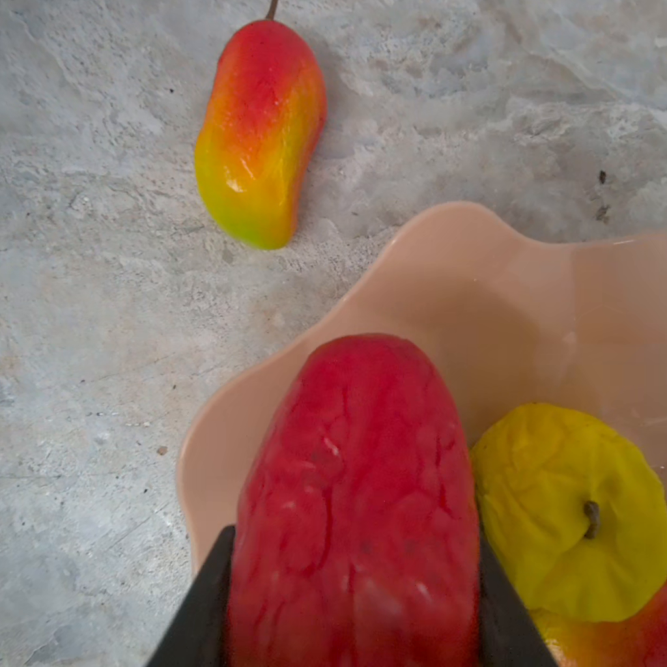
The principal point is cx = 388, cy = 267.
Prompt: Estimate where the lumpy yellow apple is relative to the camera in 3D, returning x, y, z in centimetres with axes x forward, y right, z up.
Response: (13.8, 5.9, -6.4)

Prompt: Camera-frame coordinates of the red-yellow mango (x forward, y right, z up), in centimetres?
Response: (16.4, -4.4, 5.8)

